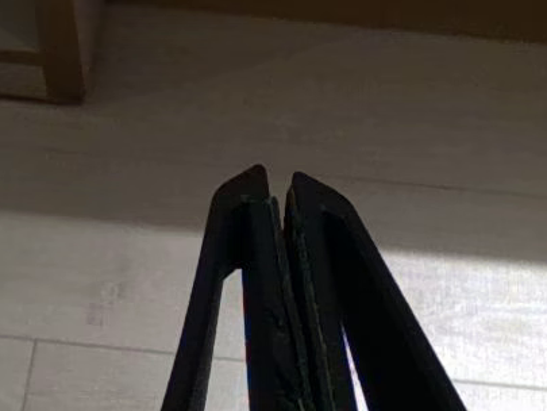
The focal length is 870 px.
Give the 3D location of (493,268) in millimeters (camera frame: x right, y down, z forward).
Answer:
(207, 59, 842)

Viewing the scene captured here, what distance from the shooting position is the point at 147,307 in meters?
0.790

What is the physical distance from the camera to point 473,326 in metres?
0.812

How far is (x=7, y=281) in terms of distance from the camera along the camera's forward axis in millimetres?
787

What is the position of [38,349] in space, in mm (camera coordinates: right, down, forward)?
(-207, 126, 759)

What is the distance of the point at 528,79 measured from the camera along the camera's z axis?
95.4 cm

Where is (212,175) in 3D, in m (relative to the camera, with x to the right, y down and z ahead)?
(-0.058, -0.029, 0.839)

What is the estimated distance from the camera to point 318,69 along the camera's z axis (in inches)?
36.79

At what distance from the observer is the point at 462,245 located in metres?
0.851

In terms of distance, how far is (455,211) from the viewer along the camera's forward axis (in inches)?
34.19

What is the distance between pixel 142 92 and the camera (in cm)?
90.1

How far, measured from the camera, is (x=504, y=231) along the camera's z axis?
0.863m

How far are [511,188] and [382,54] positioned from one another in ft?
0.650
